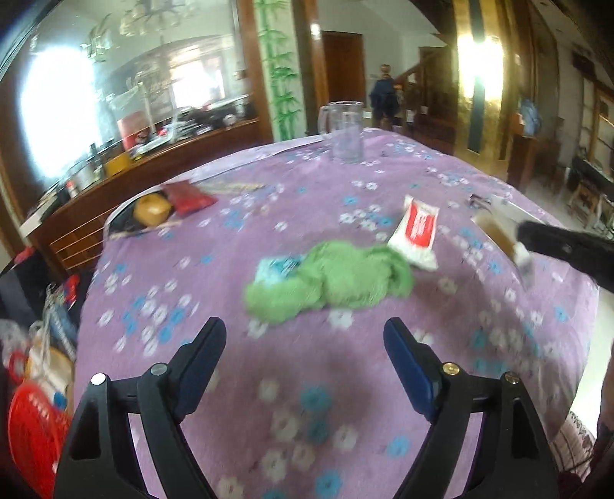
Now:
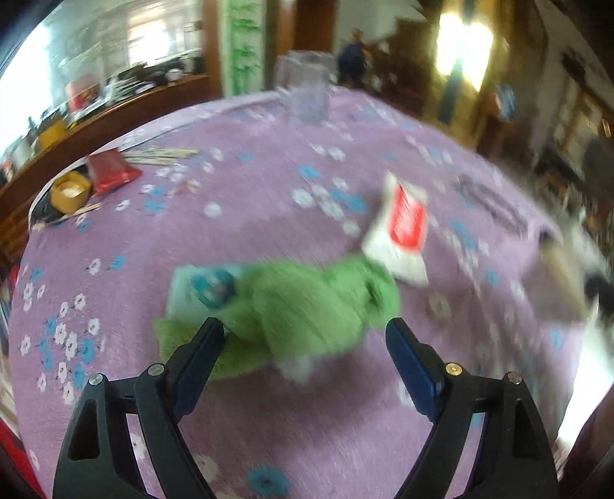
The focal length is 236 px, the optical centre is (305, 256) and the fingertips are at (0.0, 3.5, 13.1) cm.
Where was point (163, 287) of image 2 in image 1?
[246, 273]
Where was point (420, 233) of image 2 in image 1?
[430, 236]
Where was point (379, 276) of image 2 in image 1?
[398, 262]
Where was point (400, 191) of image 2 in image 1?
[413, 206]
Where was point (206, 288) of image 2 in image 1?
[281, 266]
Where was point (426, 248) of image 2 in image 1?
[436, 247]
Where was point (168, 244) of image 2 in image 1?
[249, 247]
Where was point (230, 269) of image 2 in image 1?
[297, 257]
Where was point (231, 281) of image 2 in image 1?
[298, 261]
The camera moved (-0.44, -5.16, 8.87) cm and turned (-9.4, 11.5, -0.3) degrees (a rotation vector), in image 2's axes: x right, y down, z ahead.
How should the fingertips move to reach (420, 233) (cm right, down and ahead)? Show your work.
In image 1: (430, 236)
Lens distortion: too large to triangulate
Depth by eye ≈ 20.3 cm
Right of the camera ≈ 10.8 cm
Down from the camera ≈ -2.1 cm
Offset = (right, down, depth) - fingertips = (10.8, -2.1, 20.3) - (0.0, 3.5, 13.1) = (10.8, -5.6, 7.2) cm
Would closing now pinch that exact spot? no
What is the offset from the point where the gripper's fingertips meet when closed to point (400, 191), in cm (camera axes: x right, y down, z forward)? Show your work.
In image 1: (413, 206)
Lens distortion: too large to triangulate
Depth by eye ≈ 20.6 cm
Right of the camera ≈ 9.1 cm
Down from the camera ≈ -6.2 cm
Offset = (right, down, depth) - fingertips = (9.1, -6.2, 20.6) - (0.0, 3.5, 13.1) = (9.1, -9.7, 7.5) cm
Would closing now pinch that exact spot? no
